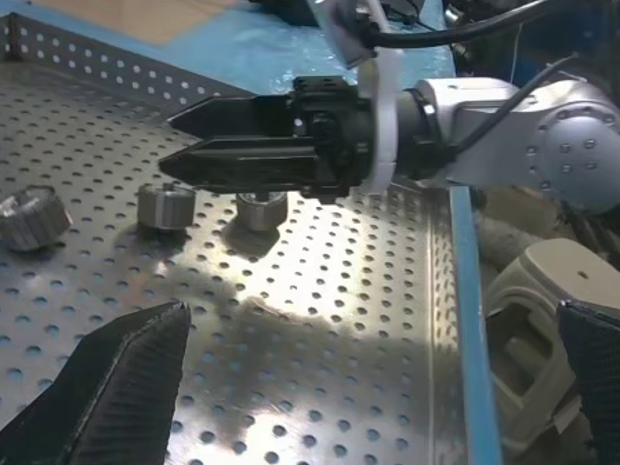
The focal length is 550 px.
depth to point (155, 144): 439mm.
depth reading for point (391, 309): 341mm.
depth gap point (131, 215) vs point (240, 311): 47mm.
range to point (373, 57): 283mm.
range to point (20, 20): 481mm.
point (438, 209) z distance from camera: 437mm.
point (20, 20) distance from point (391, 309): 409mm.
